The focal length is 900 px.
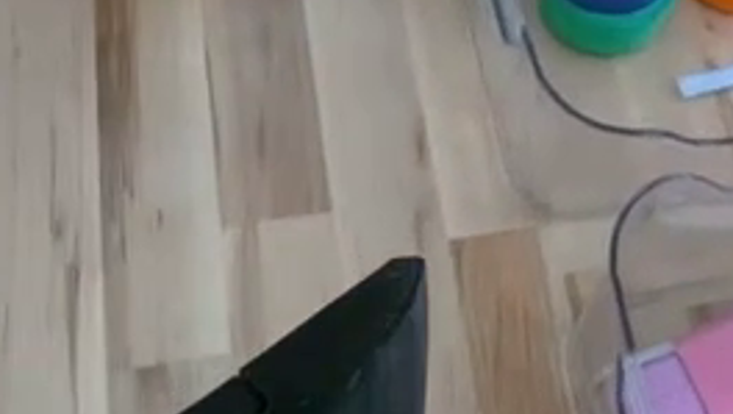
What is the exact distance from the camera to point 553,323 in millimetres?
360

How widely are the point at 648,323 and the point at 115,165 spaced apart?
8.80 inches

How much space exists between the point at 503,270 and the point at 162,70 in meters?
0.166

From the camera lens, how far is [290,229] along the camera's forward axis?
0.372m

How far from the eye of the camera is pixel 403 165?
383 mm

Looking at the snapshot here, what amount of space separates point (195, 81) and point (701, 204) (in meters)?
0.223

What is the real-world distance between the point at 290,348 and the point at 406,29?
33.6 centimetres

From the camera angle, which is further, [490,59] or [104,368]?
[490,59]

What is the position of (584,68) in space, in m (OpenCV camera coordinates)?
(0.100, -0.063, 0.401)

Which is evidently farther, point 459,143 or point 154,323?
point 459,143

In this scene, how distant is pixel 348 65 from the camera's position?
39.9 centimetres

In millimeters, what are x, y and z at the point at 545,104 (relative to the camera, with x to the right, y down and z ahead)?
(80, -46, 394)

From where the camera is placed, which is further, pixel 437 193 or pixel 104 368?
pixel 437 193

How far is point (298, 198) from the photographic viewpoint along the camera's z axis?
1.236 feet

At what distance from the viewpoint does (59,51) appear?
39.7 centimetres

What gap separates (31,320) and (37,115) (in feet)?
0.277

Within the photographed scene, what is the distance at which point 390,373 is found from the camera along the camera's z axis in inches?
3.41

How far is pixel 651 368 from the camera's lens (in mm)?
305

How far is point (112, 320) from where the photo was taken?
14.11 inches

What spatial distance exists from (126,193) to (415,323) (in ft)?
0.971

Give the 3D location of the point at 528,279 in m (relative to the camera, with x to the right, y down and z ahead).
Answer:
(0.067, 0.029, 0.366)
